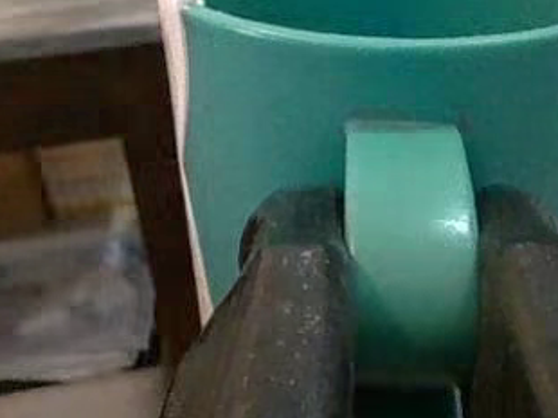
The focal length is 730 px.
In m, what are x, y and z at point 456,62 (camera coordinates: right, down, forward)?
(0.022, -0.018, 0.088)

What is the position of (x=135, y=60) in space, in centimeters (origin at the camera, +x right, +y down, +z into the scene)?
(-10.1, -10.6, 52.3)

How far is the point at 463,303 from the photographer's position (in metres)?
0.075

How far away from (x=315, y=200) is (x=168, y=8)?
0.043m

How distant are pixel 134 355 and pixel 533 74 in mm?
868

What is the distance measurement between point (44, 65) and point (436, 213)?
1.572ft

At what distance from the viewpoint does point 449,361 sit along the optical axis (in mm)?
76

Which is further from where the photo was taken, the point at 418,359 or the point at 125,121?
the point at 125,121

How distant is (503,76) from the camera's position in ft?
0.298

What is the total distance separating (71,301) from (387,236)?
0.963m

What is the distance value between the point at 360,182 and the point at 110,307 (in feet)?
3.035

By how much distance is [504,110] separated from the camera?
0.307 feet

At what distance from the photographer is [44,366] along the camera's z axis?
0.911m

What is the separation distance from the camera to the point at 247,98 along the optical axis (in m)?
0.099

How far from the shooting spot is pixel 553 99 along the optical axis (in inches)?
3.79

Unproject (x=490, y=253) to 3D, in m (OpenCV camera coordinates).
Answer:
(0.022, 0.005, 0.075)

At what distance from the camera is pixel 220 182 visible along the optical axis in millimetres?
114

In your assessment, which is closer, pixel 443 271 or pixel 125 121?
pixel 443 271

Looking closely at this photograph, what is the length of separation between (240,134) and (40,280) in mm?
998

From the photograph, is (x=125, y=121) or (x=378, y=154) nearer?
(x=378, y=154)

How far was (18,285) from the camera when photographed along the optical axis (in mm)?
1037
